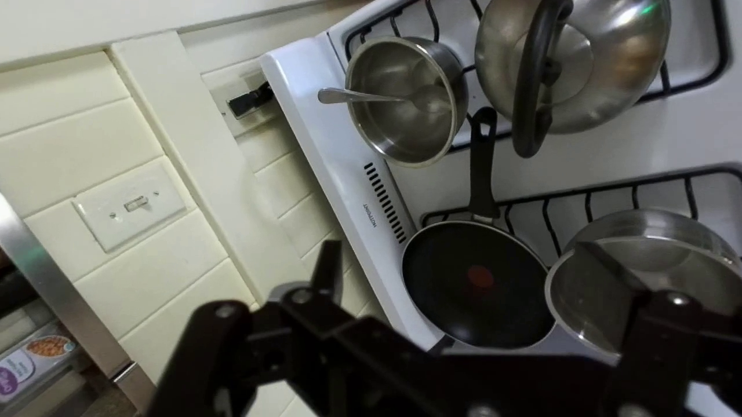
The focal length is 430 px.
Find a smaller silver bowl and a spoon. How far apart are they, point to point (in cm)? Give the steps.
Smaller silver bowl: at (399, 131), depth ≈ 61.3 cm
Spoon: at (371, 97), depth ≈ 57.9 cm
Offset across the image ≈ 5.7 cm
Depth offset = 61.3 - 57.9 = 3.4 cm
Distance = sqrt(offset across the image^2 + depth offset^2) = sqrt(5.7^2 + 3.4^2) = 6.6 cm
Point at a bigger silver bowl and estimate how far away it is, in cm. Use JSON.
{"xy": [687, 266], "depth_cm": 52.3}
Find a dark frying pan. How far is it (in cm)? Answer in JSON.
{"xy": [478, 284], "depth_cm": 72.3}
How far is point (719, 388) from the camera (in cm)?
11.5
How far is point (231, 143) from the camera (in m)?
0.623
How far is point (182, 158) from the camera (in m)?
0.561
